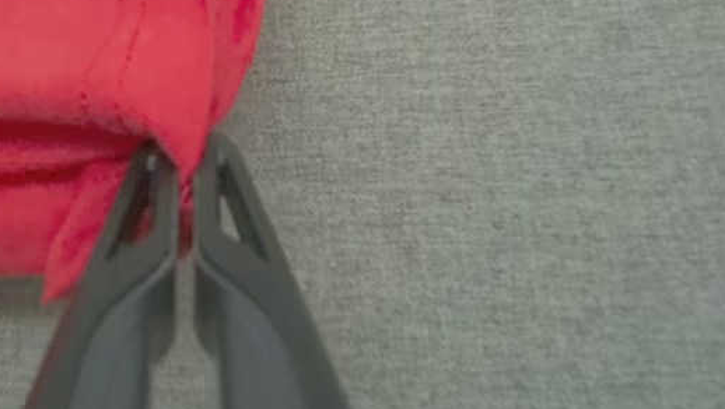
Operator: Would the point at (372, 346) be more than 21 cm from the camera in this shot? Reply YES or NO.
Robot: NO
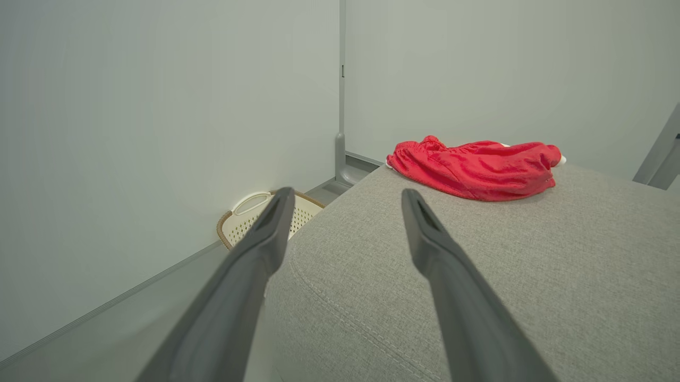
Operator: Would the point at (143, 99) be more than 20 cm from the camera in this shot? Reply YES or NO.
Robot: YES
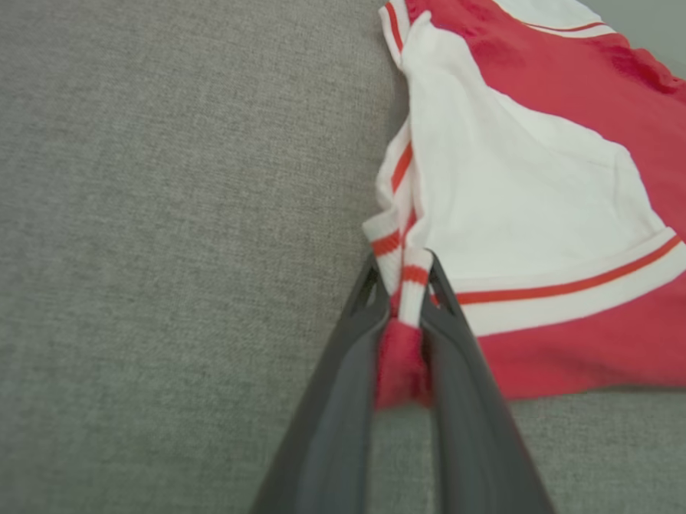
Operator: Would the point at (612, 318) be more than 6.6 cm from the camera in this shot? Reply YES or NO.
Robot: YES
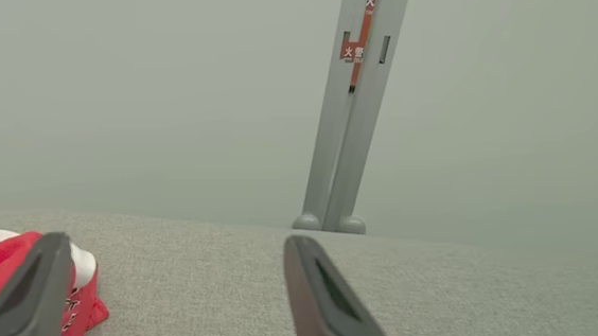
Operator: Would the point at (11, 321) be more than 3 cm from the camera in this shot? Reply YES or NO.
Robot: YES
